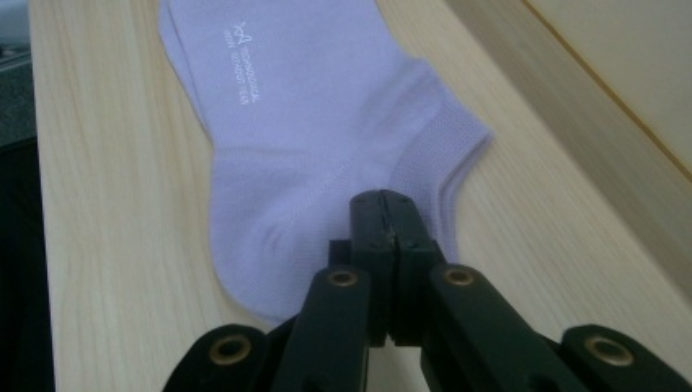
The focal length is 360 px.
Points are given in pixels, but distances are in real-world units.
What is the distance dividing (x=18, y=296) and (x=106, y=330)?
0.512ft

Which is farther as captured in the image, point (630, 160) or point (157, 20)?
point (157, 20)

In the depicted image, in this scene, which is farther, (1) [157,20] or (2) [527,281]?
(1) [157,20]

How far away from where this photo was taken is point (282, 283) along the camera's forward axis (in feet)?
0.306

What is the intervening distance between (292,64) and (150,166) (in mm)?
67

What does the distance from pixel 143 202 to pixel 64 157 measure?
3.9 cm

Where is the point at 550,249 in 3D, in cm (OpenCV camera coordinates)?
(6.6, 1.7, 11.3)

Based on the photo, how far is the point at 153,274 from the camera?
113 millimetres

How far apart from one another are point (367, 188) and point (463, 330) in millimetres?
57

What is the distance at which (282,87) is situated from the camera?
14.1 cm

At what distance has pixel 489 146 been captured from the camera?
12.9 centimetres

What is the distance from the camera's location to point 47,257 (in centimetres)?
11.7

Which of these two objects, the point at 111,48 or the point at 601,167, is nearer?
the point at 601,167

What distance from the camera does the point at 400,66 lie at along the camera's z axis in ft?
0.467

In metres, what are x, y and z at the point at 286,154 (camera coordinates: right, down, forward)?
(-0.020, -0.014, 0.119)

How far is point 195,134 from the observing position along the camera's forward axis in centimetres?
13.5

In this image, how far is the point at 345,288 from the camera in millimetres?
64
